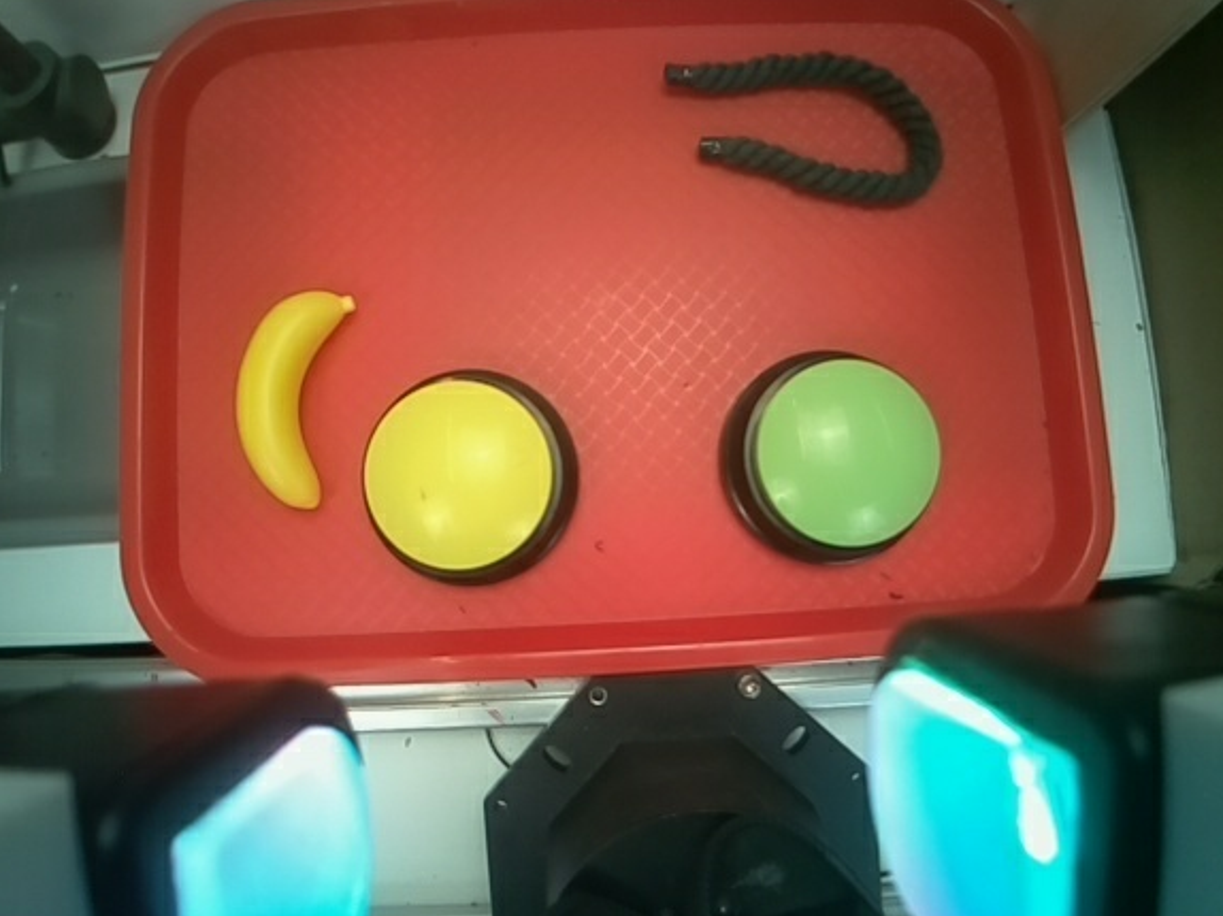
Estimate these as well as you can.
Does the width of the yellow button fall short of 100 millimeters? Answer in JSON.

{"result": true}

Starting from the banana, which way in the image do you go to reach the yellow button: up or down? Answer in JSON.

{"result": "down"}

